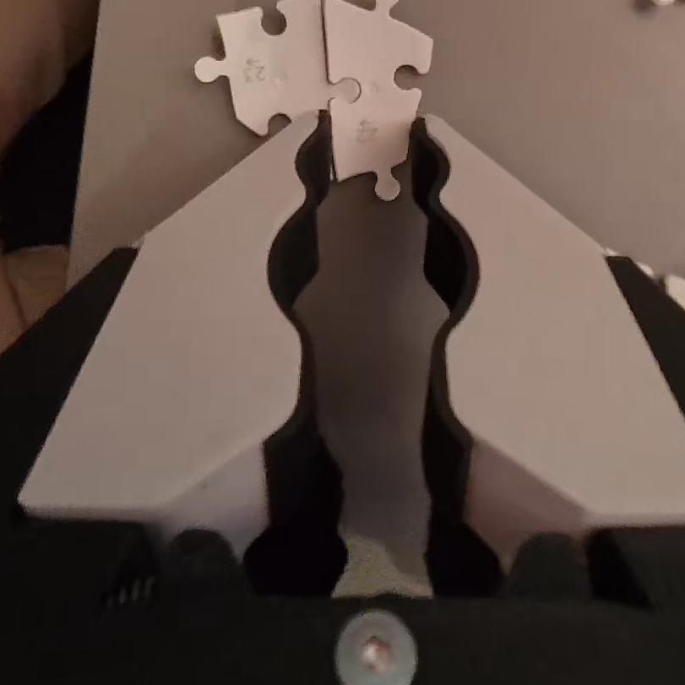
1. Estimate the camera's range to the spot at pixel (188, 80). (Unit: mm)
Around 151 mm.
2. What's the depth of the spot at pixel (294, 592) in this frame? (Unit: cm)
The spot at pixel (294, 592) sits about 17.5 cm away.
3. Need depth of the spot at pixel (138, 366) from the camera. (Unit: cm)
I'd say 8.1 cm.
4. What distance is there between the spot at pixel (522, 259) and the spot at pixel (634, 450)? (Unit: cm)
~3.0 cm
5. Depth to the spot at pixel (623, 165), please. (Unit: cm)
It's 14.4 cm away.
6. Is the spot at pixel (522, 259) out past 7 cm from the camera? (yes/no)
Yes.
